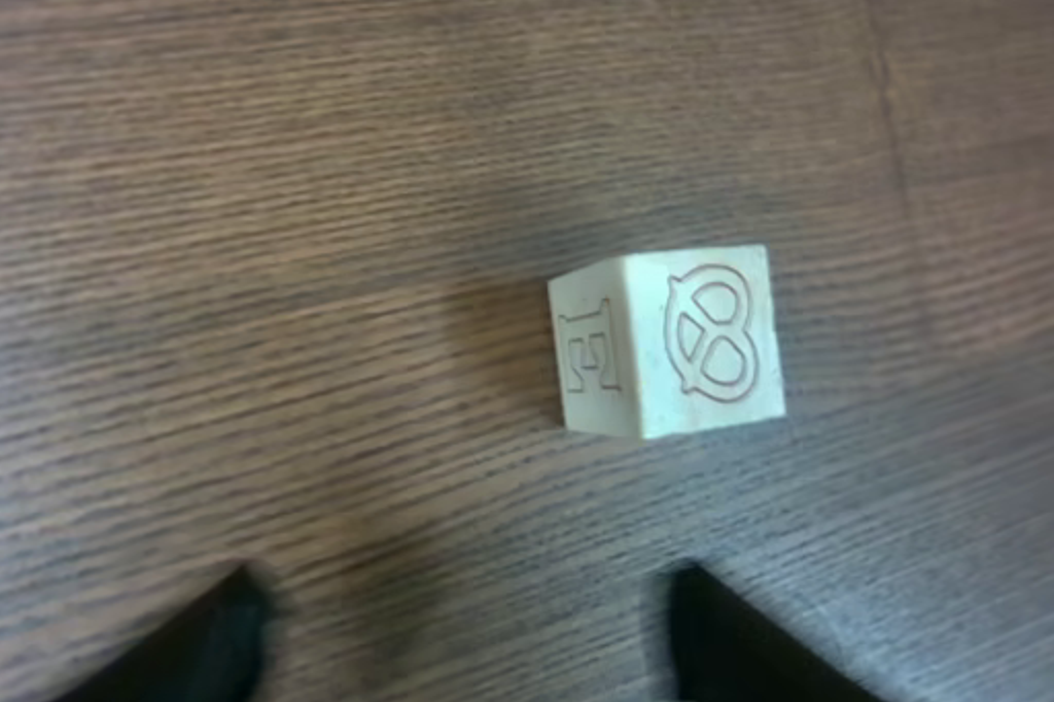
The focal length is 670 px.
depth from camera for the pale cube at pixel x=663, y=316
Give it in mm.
Roughly 110 millimetres
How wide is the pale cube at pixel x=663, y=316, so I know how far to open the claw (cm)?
Roughly 4.0 centimetres
